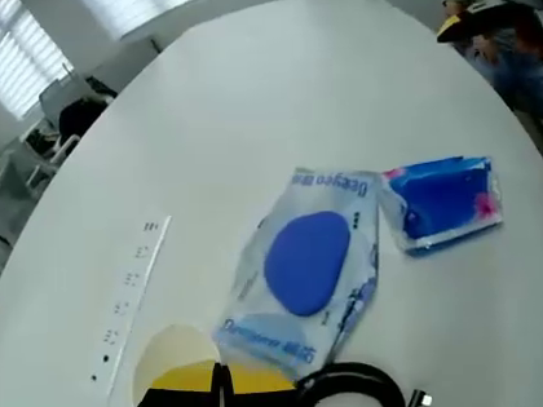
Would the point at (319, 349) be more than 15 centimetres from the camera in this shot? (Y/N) Y
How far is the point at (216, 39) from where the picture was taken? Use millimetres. about 1087 millimetres
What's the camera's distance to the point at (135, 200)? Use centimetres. about 46.2 centimetres
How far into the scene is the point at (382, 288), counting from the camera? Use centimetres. about 23.3 centimetres
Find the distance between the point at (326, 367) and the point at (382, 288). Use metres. about 0.089 metres
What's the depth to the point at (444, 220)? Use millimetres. about 234 millimetres
